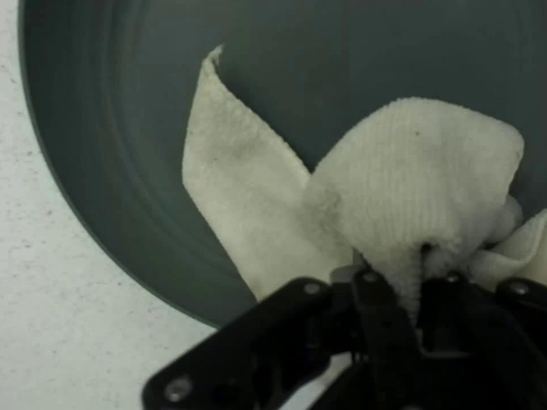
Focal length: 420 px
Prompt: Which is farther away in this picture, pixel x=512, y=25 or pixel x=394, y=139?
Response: pixel x=512, y=25

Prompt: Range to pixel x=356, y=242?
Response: 14.3 cm

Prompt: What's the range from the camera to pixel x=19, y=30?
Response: 17.3 cm

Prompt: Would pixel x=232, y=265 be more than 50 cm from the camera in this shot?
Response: no

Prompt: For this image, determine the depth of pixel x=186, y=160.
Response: 20.2 cm

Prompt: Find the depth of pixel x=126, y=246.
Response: 21.4 cm

